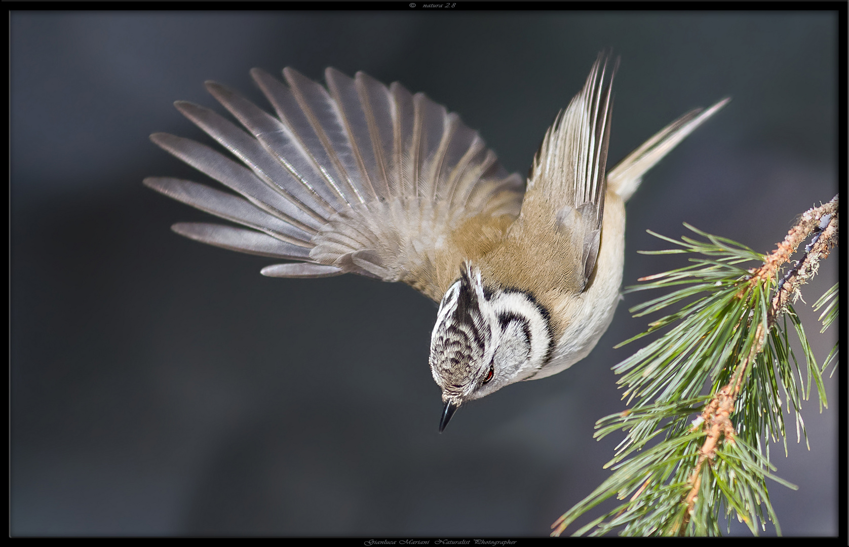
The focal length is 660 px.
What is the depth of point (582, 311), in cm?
18.2
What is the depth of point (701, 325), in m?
0.129
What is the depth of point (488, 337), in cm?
17.4
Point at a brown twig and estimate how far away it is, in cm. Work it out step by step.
Location: (778, 302)
Edge pixels: (678, 532), (836, 195)
Size in pixels = sqrt((836 - 678)**2 + (532 - 195)**2) = 372 px
Actual size ~ 7.0 cm
Distance = focal length * actual size / size in pixels = 660 * 7.0 / 372 = 12.4 cm
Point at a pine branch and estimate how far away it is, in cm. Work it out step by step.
Location: (735, 375)
Edge pixels: (644, 533), (835, 196)
Size in pixels = sqrt((835 - 644)**2 + (533 - 196)**2) = 387 px
Actual size ~ 7.3 cm
Distance = focal length * actual size / size in pixels = 660 * 7.3 / 387 = 12.4 cm
